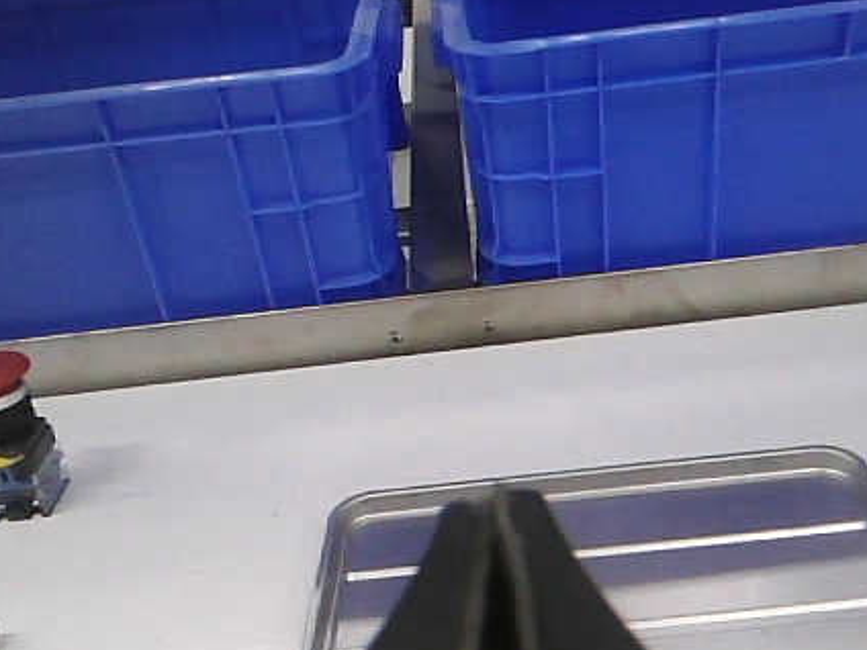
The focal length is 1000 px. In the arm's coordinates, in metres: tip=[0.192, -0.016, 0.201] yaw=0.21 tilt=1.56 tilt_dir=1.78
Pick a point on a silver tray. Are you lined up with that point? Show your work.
Silver tray: pixel (647, 575)
Going straight down, the gripper lands: below the picture
Offset right in the picture ≈ 0.044 m
Offset up in the picture ≈ 0.239 m
Picture right, in the arm's axes = (cos(yaw), sin(yaw)) = (cos(0.21), sin(0.21)) = (0.978, 0.208)
Picture up, in the arm's axes = (-sin(yaw), cos(yaw)) = (-0.208, 0.978)
Move = offset right × picture right + offset up × picture up = 0.044 × (0.978, 0.208) + 0.239 × (-0.208, 0.978) = (-0.007, 0.243) m
Goal = tip + move = (0.192, -0.016) + (-0.007, 0.243) = (0.185, 0.227) m
Distance to move = √((-0.007)² + 0.243²) = 0.243 m
Lined up (within 0.02 m)? 0.243 ≥ 0.02, so no
